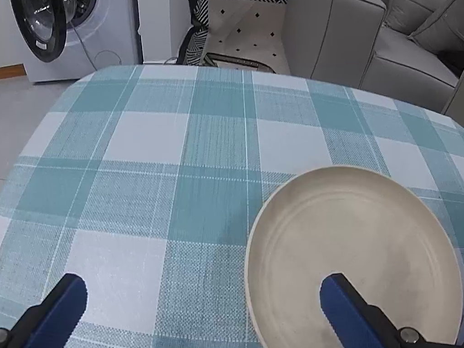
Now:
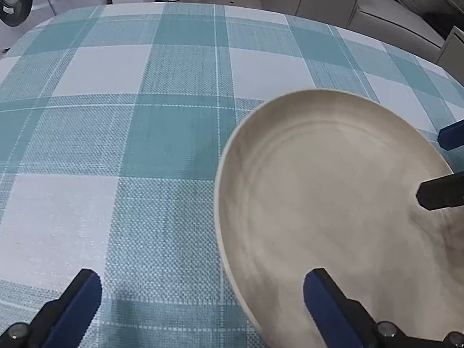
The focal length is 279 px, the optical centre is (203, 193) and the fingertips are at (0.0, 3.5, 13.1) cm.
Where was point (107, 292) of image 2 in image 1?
[157, 330]
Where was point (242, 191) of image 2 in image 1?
[267, 252]
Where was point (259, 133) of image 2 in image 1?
[282, 204]
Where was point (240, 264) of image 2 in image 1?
[262, 311]
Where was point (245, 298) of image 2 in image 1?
[264, 337]
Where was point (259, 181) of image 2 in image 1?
[280, 246]
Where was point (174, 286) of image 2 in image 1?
[210, 327]
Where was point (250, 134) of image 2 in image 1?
[275, 206]
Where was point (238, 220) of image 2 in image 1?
[262, 276]
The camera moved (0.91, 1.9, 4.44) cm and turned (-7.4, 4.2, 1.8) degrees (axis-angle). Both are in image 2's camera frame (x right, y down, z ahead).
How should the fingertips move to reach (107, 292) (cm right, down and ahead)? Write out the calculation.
Same point in image 1: (157, 330)
Lens distortion: too large to triangulate
Estimated depth ≈ 13.0 cm
Right of the camera ≈ -4.9 cm
Down from the camera ≈ 5.0 cm
From the fingertips = (right, down, depth) - fingertips = (-4.9, 5.0, 13.0) - (0.0, 3.5, 13.1) = (-4.9, 1.5, -0.1) cm
Between the fingers? maybe
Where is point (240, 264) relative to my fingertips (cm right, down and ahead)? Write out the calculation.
Same point in image 1: (262, 311)
Lens distortion: too large to triangulate
Estimated depth ≈ 13.1 cm
Right of the camera = (x - centre x) · depth / focal length = (240 - 203) · 13.1 / 279 = 1.7 cm
Down from the camera = (y - centre y) · depth / focal length = (264 - 193) · 13.1 / 279 = 3.3 cm
From the fingertips = (right, down, depth) - fingertips = (1.7, 3.3, 13.1) - (0.0, 3.5, 13.1) = (1.7, -0.2, 0.0) cm
Between the fingers? yes
